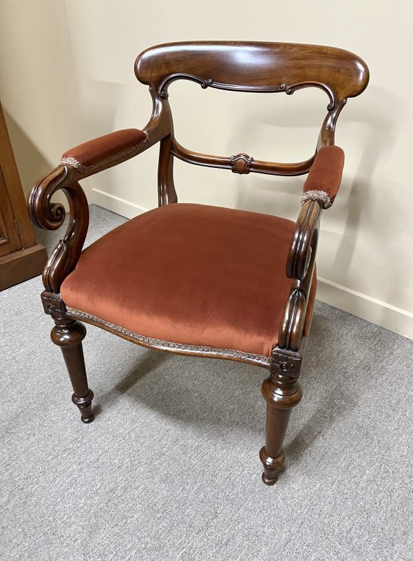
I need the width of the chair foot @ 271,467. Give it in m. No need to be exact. 0.04 m
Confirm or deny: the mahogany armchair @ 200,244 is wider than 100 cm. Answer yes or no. no
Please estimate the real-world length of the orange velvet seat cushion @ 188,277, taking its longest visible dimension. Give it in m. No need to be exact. 0.49 m
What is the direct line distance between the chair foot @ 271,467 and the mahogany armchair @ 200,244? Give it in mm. 490 mm
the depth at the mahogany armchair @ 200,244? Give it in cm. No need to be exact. 132 cm
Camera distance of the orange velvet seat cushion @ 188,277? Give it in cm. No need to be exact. 123 cm
